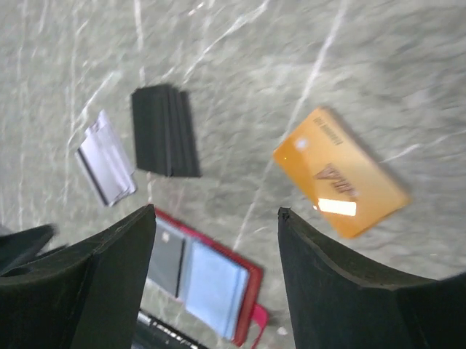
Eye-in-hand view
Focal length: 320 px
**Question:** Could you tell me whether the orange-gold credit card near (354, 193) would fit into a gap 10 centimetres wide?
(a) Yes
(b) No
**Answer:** a

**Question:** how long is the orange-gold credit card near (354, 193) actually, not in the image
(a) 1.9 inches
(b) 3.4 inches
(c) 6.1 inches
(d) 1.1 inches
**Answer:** b

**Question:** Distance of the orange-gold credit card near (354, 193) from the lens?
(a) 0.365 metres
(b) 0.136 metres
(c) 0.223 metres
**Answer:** c

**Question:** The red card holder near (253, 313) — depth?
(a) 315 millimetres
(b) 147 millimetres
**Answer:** a

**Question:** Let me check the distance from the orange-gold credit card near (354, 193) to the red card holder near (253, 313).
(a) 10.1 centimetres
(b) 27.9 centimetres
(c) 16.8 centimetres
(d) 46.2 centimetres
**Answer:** c

